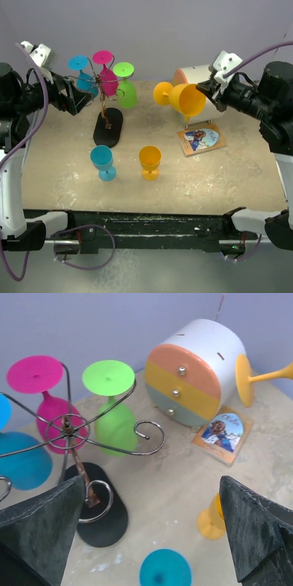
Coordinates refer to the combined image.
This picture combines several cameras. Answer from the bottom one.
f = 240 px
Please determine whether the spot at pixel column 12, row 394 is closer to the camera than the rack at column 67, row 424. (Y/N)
N

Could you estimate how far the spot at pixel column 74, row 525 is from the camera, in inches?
5.2 in

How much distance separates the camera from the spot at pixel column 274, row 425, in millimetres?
756 mm

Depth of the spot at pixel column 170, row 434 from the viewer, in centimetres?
71.5 cm

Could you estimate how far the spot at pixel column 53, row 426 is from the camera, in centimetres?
32.9 cm

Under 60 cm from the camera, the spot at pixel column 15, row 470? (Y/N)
Y

